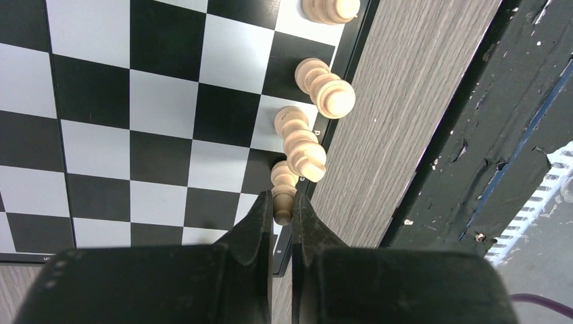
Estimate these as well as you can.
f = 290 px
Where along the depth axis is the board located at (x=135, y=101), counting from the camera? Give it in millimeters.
The board located at (x=135, y=101) sits about 144 mm away.
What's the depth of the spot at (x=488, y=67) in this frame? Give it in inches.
Somewhere near 7.2 in.
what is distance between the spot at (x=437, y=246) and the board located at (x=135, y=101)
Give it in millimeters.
I'd say 262 mm.
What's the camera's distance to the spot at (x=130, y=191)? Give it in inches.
It's roughly 6.7 in from the lens.
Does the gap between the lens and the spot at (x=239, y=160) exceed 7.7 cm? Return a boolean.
true
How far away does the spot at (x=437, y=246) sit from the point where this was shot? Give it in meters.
Roughly 0.259 m.
